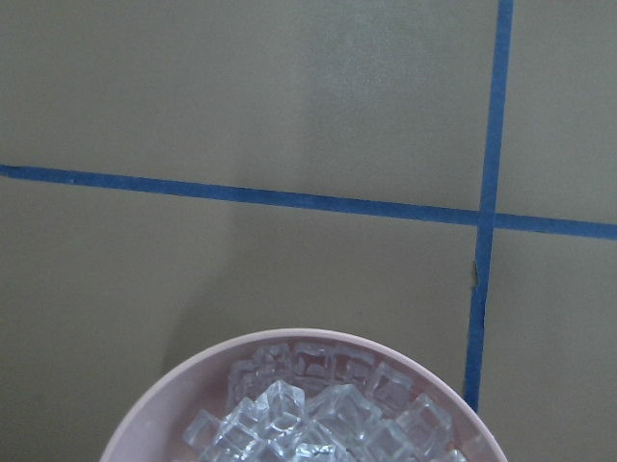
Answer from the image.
Input: In this picture, how far from the camera is the surface at column 319, row 191?
Output: around 0.306 m
Input: Find the distance between the surface at column 548, row 59 and the surface at column 319, row 191.
Output: around 0.179 m
Input: Is the surface at column 548, row 59 less than 0.1 m away from where the picture was taken? (yes/no)
Output: no
Input: How far does the camera sit from the surface at column 549, row 40?
Output: around 0.302 m
Input: So how far away from us is the surface at column 6, row 375 in this picture?
Output: around 0.312 m
Input: How far off is the surface at column 549, row 40 from the surface at column 261, row 192?
Output: around 0.222 m
